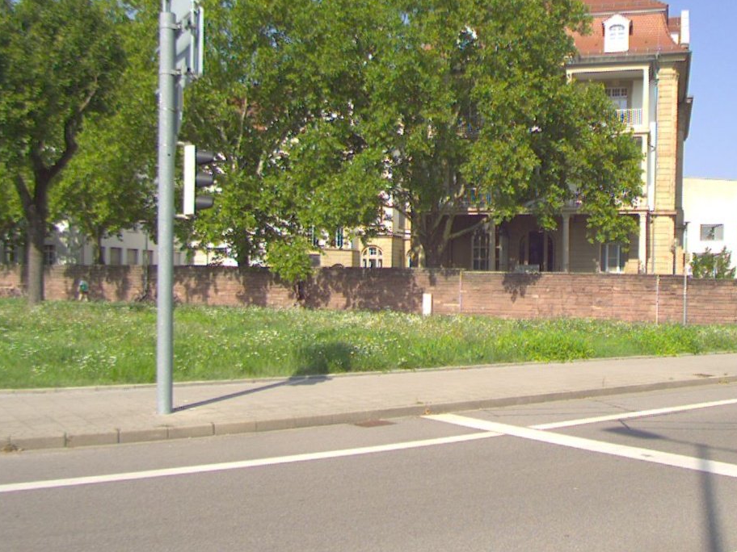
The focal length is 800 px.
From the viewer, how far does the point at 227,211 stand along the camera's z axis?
39.5 meters

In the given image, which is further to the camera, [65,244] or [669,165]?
[65,244]

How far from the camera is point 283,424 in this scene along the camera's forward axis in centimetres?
967

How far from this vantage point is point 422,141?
3349 cm

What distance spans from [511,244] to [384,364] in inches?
1472

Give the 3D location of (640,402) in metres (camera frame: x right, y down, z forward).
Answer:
(4.08, 1.83, 11.63)

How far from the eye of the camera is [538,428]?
370 inches

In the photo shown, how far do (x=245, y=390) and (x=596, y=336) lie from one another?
1184 centimetres

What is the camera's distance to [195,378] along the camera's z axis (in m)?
12.1

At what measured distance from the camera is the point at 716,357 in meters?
18.0

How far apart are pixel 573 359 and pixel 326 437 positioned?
920cm

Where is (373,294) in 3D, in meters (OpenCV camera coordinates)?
(0.33, 0.93, 40.12)

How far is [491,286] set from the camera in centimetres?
3774

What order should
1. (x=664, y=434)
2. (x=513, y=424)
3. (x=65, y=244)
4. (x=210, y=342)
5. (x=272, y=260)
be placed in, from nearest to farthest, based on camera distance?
(x=664, y=434), (x=513, y=424), (x=210, y=342), (x=272, y=260), (x=65, y=244)

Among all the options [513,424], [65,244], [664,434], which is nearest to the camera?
[664,434]

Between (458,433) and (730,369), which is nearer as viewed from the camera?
(458,433)

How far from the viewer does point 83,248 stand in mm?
71433

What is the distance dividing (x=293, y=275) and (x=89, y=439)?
30.7m

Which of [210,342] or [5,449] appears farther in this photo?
[210,342]

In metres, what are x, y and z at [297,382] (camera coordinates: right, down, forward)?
(-1.06, 1.58, 12.42)

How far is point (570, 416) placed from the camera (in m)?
10.3

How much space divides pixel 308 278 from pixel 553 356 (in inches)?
1028

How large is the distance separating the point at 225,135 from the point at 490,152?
57.2ft
